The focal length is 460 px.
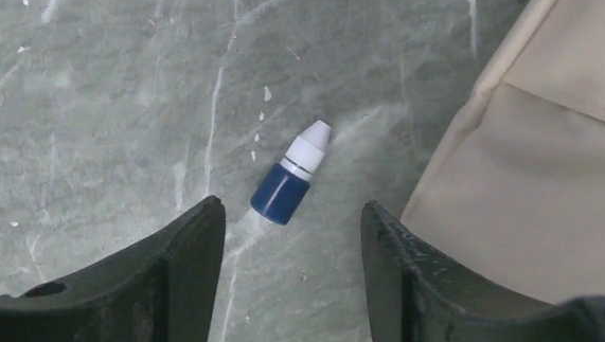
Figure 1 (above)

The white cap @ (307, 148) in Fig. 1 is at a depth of 208 mm.
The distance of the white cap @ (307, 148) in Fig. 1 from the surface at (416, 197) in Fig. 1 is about 53 mm.
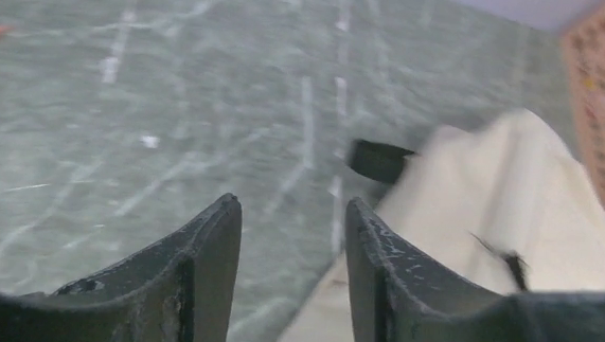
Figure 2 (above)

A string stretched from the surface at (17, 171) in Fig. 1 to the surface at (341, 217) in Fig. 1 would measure 157 mm.
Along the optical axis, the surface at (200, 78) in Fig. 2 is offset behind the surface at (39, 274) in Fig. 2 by 92 mm.
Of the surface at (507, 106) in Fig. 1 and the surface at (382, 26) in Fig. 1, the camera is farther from the surface at (382, 26) in Fig. 1.
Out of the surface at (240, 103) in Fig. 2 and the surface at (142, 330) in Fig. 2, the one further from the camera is the surface at (240, 103) in Fig. 2.
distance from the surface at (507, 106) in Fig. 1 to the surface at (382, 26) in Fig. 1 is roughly 69 mm
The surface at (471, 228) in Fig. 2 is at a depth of 343 mm.
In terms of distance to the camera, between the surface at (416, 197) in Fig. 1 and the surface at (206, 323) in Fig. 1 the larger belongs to the surface at (416, 197) in Fig. 1.
